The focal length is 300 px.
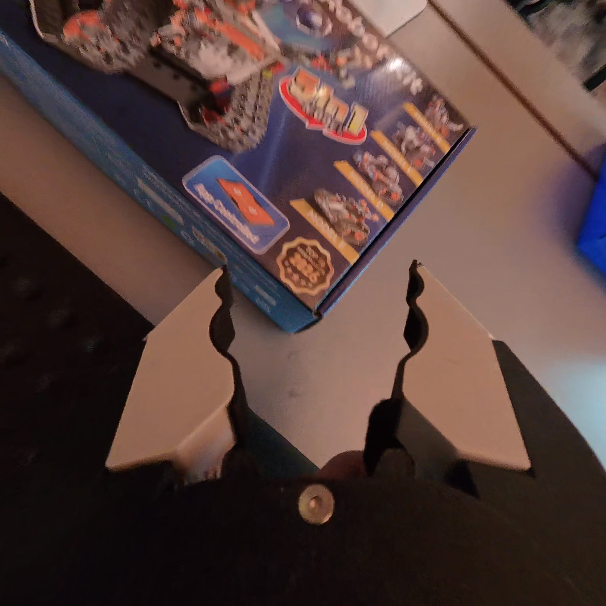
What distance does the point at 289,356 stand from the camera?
0.682 ft

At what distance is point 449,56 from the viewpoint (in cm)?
35.6

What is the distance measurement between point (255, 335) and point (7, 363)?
0.119m

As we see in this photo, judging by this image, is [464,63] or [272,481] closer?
[272,481]

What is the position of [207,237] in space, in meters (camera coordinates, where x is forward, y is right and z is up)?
(0.171, -0.052, 0.037)

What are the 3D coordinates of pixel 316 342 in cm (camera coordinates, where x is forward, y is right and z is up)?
(21.6, 1.0, -2.8)

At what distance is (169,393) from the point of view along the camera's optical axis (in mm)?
75

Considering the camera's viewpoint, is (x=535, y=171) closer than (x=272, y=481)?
No

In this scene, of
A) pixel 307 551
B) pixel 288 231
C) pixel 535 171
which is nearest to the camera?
pixel 307 551

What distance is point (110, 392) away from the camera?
76 millimetres

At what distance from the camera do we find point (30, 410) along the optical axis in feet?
0.479

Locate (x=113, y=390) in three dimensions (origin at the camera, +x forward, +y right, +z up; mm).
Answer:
(76, -45, -21)

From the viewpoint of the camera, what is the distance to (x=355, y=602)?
0.041 meters

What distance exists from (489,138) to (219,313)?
15.53 inches

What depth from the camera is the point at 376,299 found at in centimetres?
23.9

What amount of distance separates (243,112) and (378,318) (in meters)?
0.165

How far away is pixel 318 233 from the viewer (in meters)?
0.169

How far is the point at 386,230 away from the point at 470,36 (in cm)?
40.4

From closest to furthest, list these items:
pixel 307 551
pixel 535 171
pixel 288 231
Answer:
pixel 307 551 → pixel 288 231 → pixel 535 171

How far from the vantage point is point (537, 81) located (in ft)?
1.339

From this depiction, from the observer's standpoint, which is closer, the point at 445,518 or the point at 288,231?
the point at 445,518

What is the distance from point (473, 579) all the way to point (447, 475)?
23mm

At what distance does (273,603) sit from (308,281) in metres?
0.129
